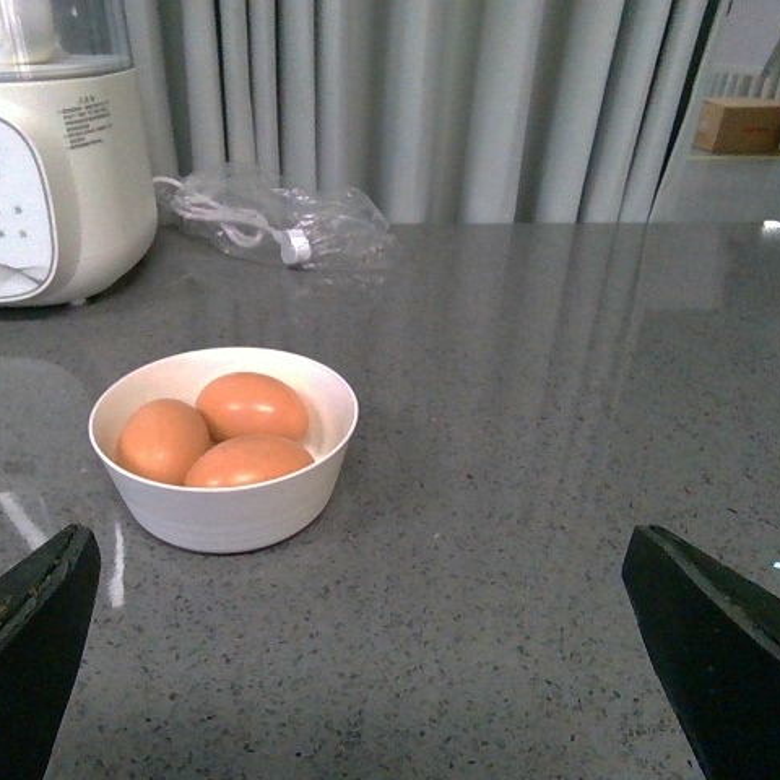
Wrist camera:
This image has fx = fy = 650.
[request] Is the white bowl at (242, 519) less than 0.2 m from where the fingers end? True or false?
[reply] True
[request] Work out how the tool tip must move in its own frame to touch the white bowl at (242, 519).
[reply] 0.029 m left / 0.096 m down / 0.117 m forward
